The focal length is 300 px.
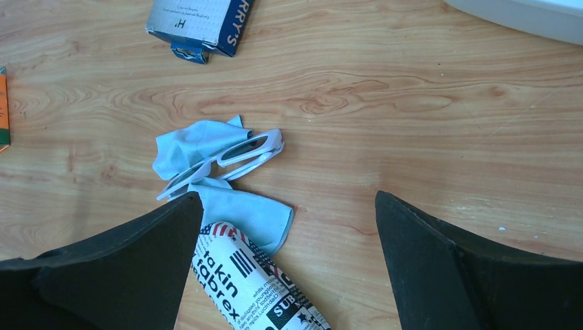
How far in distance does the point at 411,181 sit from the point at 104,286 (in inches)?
8.78

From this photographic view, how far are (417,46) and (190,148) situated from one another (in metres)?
0.233

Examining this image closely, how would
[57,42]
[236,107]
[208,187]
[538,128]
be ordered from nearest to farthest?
[538,128], [208,187], [236,107], [57,42]

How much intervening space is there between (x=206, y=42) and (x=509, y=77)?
272mm

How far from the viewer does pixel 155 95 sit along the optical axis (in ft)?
1.220

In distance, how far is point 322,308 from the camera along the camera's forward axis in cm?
25.7

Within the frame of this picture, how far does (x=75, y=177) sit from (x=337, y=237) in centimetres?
38.5

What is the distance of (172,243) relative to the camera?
11.2 cm

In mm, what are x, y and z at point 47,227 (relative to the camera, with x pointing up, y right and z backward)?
(-95, -357, -432)

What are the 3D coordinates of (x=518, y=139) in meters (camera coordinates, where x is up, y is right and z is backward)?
(0.017, 0.169, -0.214)

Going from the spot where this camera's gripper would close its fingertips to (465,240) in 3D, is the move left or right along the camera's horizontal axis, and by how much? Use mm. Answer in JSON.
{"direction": "right", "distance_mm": 56}

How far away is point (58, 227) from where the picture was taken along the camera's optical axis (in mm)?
422

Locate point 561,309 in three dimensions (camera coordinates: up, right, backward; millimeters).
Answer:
(-25, 47, -51)

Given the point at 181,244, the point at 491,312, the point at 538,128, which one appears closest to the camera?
the point at 491,312

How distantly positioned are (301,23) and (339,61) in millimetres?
62

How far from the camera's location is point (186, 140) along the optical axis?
31.0 cm

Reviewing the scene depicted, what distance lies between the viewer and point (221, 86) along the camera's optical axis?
1.086ft

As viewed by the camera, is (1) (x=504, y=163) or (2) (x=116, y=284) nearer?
(2) (x=116, y=284)

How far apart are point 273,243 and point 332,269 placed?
5.8 centimetres

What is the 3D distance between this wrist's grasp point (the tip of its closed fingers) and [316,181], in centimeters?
12.8

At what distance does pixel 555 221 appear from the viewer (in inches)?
7.88

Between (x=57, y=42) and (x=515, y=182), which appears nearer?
(x=515, y=182)

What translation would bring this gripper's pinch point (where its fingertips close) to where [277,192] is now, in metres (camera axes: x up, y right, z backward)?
(-0.011, -0.005, -0.138)

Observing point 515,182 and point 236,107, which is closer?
point 515,182

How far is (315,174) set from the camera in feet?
0.899

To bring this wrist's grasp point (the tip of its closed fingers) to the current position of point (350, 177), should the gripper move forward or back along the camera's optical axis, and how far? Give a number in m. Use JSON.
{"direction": "forward", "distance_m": 0.111}

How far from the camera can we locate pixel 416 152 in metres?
0.241
